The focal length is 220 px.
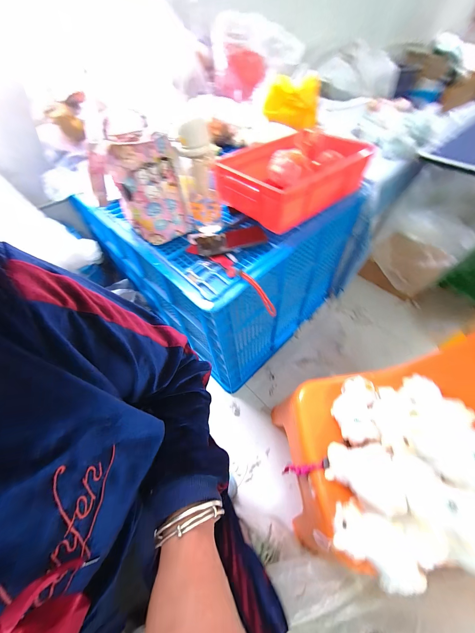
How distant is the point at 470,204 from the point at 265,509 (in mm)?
1196

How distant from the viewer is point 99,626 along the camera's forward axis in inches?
9.78

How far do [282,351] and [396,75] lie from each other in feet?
5.50

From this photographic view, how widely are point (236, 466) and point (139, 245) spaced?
0.72 meters

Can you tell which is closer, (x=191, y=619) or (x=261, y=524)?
(x=191, y=619)

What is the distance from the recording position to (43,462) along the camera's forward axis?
0.15 m

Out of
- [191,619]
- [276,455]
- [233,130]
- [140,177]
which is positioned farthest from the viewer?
[233,130]

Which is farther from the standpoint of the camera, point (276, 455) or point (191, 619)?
point (276, 455)

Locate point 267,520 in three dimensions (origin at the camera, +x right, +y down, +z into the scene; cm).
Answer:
(8.4, 56.8, 61.9)

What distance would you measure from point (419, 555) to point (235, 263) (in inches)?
22.83

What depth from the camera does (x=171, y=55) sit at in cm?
76.6

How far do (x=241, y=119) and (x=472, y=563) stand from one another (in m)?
1.33

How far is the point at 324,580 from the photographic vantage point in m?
0.46

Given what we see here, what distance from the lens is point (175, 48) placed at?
757mm

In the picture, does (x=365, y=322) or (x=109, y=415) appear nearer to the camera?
(x=109, y=415)

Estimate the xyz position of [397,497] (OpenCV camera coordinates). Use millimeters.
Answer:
(248, 280, 345)

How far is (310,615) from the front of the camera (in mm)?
428

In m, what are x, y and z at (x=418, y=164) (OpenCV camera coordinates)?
(0.585, -0.493, 0.720)

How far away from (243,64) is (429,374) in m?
1.21

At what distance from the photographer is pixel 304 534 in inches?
22.01

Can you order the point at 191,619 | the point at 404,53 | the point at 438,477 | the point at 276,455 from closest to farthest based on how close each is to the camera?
the point at 191,619, the point at 438,477, the point at 276,455, the point at 404,53

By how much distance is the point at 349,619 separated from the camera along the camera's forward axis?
1.455ft

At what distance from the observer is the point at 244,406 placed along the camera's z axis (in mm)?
824
